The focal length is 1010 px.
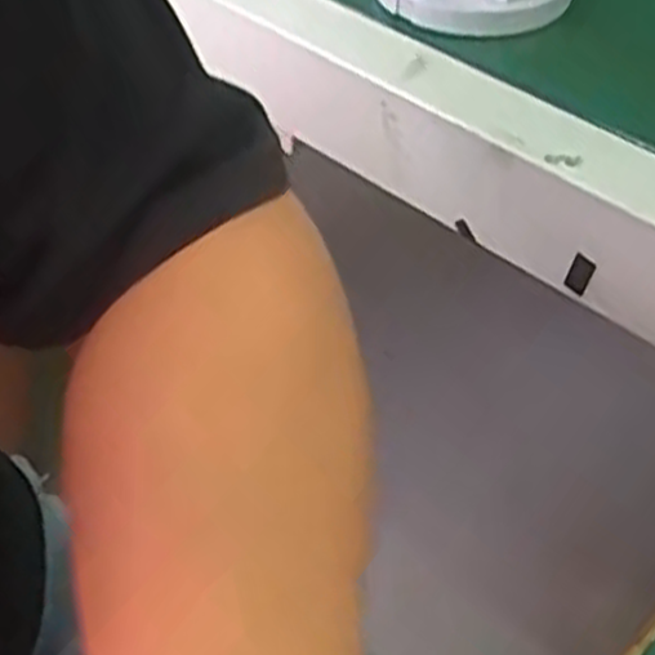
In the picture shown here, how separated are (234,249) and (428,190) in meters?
0.226

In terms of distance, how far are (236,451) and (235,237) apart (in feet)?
0.193

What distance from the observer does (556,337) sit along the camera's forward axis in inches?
18.00

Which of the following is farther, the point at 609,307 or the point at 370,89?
the point at 370,89

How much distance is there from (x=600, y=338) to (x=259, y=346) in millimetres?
220

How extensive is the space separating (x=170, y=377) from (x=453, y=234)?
256mm

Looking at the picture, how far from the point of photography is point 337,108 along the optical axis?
1.618 feet

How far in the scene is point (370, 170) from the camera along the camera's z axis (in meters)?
0.496

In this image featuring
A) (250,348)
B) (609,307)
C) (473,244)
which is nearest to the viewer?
(250,348)

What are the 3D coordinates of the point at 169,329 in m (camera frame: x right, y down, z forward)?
(-0.039, 0.000, 0.251)

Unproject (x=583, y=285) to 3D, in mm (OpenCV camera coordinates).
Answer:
(109, -18, 427)

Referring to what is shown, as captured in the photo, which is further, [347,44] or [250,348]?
[347,44]

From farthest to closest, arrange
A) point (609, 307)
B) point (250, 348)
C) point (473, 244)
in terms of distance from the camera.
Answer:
point (473, 244) > point (609, 307) > point (250, 348)

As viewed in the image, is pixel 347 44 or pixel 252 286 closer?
pixel 252 286

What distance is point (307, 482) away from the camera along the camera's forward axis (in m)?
0.236

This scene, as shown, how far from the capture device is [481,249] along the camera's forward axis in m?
0.468

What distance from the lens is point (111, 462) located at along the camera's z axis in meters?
0.237

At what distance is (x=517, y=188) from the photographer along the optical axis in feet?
1.399

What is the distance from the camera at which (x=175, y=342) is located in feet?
0.821

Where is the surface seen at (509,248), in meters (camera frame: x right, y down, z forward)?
(0.082, -0.036, 0.454)

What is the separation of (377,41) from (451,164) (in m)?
0.075

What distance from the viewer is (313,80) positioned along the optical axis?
1.639 ft

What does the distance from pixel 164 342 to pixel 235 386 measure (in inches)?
0.82
